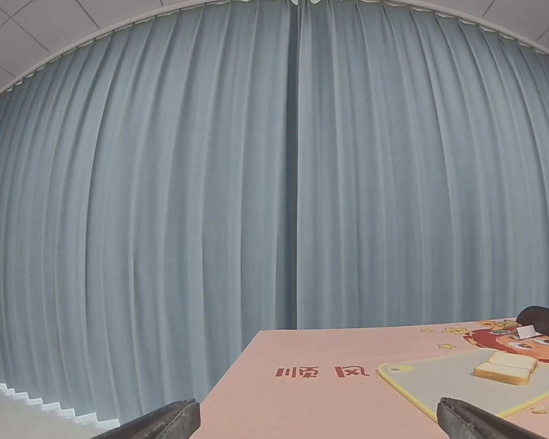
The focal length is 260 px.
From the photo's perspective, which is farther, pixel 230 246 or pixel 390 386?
pixel 230 246

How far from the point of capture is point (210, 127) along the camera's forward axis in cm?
136.9

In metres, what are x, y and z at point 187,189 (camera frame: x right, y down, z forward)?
(-0.454, -0.165, 1.341)

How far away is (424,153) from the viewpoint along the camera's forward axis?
1.24m

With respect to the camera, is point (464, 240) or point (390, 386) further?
point (464, 240)

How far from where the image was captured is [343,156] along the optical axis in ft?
4.15

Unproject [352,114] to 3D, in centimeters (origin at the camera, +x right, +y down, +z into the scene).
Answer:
(40.6, -59.0, 134.5)

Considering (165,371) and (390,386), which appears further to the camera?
(165,371)

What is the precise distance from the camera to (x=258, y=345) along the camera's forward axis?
1.676 feet

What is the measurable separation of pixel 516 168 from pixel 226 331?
6.213 feet

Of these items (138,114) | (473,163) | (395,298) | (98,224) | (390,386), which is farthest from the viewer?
(138,114)

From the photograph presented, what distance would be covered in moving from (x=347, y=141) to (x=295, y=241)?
58.7 centimetres

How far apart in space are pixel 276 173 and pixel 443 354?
106.1 centimetres

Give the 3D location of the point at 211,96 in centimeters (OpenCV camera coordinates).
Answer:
(-35.7, -69.5, 141.2)

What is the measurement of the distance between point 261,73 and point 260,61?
0.11 metres

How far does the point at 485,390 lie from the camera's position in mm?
198

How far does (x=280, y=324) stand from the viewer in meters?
1.11

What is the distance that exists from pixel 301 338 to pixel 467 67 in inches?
77.80

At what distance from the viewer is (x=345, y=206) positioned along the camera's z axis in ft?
3.97

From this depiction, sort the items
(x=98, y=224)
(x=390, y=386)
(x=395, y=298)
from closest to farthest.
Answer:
(x=390, y=386) → (x=395, y=298) → (x=98, y=224)

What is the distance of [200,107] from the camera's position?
56.03 inches

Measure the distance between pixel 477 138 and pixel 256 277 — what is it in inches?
58.01

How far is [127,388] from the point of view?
1.13 m
